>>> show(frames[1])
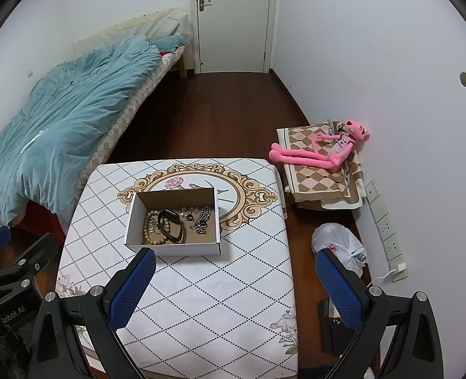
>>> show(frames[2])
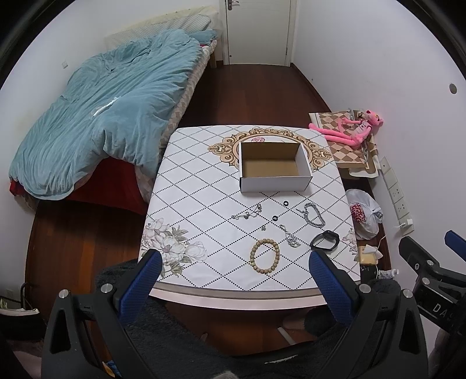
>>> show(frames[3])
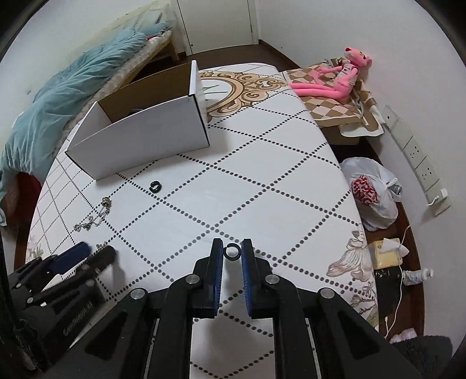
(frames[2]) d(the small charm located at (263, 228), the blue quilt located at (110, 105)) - 62.6 cm
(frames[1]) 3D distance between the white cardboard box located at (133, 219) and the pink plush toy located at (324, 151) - 89.0 cm
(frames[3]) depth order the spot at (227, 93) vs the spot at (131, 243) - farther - the spot at (227, 93)
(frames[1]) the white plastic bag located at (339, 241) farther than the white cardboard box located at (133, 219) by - 33.5 cm
